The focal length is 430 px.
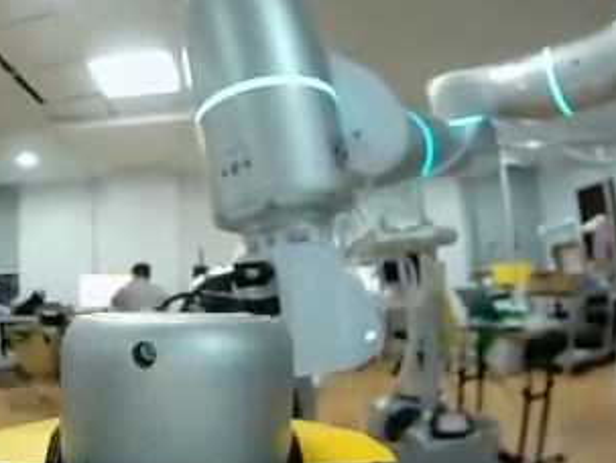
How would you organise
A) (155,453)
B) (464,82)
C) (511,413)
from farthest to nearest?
(511,413) → (464,82) → (155,453)

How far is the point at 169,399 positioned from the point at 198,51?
258mm

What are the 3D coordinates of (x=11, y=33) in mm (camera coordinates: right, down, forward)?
(-1724, -1273, 1978)

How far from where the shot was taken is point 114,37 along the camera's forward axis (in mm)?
2382

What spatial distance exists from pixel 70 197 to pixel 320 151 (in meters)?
4.97

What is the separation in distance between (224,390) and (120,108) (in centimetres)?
392.0

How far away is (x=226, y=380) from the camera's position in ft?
0.23

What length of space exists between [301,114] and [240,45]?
0.06 metres

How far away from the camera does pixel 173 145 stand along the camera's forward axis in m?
4.34

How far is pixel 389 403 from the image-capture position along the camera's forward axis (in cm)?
220.6

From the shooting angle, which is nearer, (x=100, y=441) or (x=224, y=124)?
(x=100, y=441)

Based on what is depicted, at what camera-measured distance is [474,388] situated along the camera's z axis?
2759 millimetres

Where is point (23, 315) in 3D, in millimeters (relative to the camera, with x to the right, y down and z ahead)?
(-3011, 934, 3840)

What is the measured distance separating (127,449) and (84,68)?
10.645 feet

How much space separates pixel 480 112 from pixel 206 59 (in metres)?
0.49

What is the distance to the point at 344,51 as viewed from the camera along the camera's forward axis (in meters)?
3.05

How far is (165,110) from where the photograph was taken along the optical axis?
365.8 centimetres

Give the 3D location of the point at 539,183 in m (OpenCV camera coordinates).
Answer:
(2.846, -0.559, 4.642)

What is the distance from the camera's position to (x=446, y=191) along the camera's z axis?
4.58 metres

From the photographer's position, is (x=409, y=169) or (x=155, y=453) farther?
(x=409, y=169)

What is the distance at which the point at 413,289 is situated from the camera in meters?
2.10

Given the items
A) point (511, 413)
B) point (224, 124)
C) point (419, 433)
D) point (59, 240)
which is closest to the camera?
point (224, 124)

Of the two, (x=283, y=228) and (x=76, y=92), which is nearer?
(x=283, y=228)
